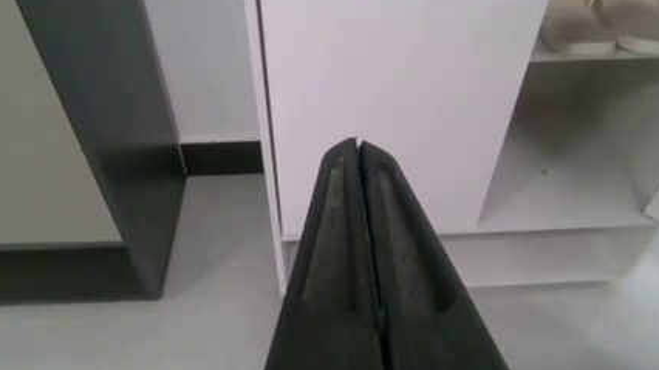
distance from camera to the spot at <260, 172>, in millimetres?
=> 934 mm.
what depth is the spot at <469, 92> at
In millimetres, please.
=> 504 mm.
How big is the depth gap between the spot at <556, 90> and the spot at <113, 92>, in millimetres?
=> 236 mm.
